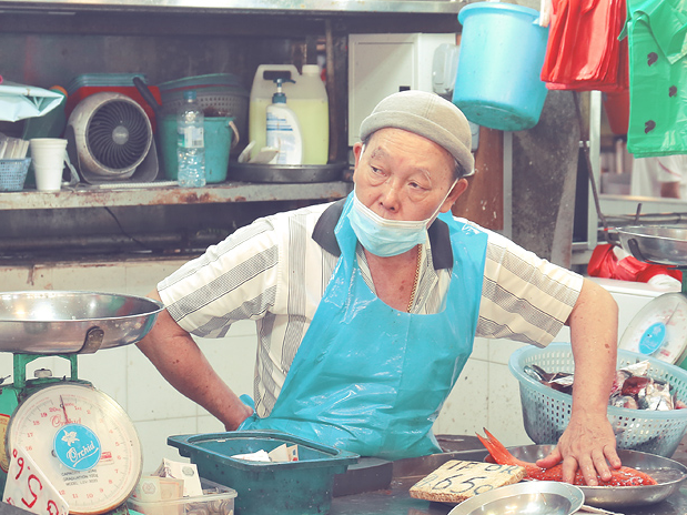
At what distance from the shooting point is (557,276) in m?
3.14

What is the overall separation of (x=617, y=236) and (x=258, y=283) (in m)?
1.11

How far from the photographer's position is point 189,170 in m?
4.58

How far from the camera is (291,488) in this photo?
2.39 meters

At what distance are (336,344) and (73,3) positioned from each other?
168 centimetres

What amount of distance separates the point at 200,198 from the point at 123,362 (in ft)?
1.94

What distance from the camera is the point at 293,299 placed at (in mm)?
3035

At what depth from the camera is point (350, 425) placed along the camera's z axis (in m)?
2.92

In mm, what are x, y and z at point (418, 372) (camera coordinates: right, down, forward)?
(162, 247, 2981)

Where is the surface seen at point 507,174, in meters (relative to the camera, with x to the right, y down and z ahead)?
(0.53, -0.27, 4.54)

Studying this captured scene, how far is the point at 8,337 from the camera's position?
2126 millimetres

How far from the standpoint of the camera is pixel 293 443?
2.58m

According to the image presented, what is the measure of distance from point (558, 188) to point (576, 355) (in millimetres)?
1634

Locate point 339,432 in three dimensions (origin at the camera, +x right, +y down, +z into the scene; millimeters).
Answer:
(-9, 367, 2910)

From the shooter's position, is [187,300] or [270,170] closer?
[187,300]

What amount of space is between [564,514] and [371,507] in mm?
393

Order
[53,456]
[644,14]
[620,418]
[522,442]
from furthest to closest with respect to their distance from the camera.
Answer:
[522,442] > [644,14] > [620,418] > [53,456]

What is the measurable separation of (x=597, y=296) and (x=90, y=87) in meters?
2.10

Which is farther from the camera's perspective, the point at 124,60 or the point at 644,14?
the point at 124,60

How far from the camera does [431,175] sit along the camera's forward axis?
2882 mm

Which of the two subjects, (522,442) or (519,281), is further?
(522,442)

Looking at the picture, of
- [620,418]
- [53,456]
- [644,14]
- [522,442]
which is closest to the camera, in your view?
[53,456]

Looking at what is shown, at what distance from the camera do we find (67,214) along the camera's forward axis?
4.83 meters
